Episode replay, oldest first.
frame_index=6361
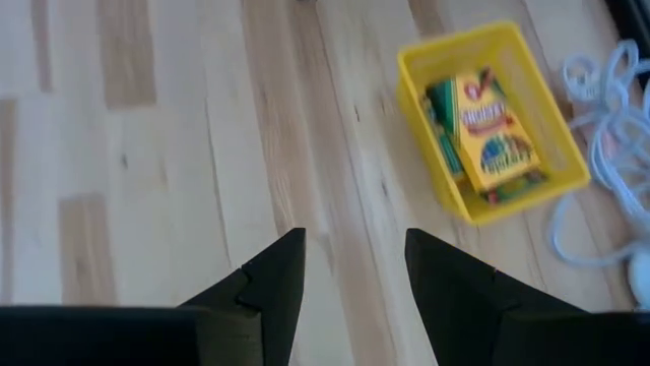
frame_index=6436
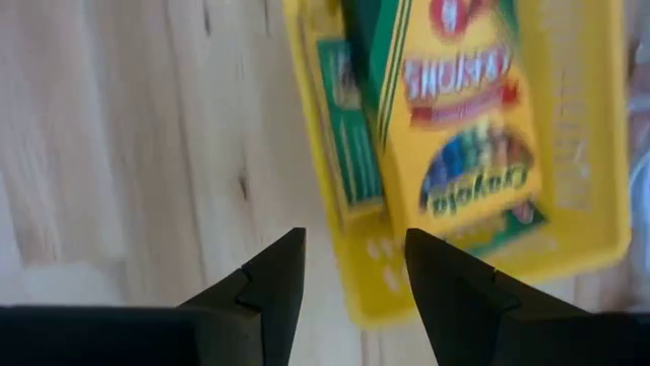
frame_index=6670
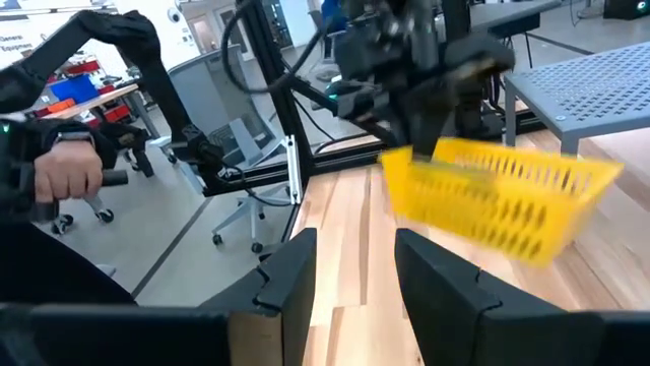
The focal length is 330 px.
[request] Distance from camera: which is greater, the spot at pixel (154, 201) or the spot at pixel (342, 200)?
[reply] spot at pixel (154, 201)
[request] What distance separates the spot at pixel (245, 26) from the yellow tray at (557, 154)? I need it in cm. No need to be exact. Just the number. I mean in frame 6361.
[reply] 31
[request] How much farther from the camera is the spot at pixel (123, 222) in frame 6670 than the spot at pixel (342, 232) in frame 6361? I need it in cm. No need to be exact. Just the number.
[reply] 278
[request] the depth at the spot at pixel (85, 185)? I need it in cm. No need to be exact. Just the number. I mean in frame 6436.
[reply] 15
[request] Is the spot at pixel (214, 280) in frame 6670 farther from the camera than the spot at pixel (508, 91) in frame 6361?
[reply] yes
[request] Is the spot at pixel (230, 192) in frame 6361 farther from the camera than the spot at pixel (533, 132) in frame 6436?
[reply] yes
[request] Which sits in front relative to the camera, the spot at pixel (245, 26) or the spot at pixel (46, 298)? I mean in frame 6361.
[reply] spot at pixel (46, 298)
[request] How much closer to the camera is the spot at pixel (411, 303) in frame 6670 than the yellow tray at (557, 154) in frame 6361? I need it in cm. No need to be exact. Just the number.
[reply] 19
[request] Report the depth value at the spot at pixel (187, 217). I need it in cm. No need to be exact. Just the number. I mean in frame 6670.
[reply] 276
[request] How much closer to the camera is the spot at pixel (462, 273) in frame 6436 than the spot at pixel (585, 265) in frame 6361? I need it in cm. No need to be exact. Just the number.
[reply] 24
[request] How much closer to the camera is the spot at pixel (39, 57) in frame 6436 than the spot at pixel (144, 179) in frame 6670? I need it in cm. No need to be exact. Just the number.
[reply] 384
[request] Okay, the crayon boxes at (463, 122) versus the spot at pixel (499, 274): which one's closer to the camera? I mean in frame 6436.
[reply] spot at pixel (499, 274)
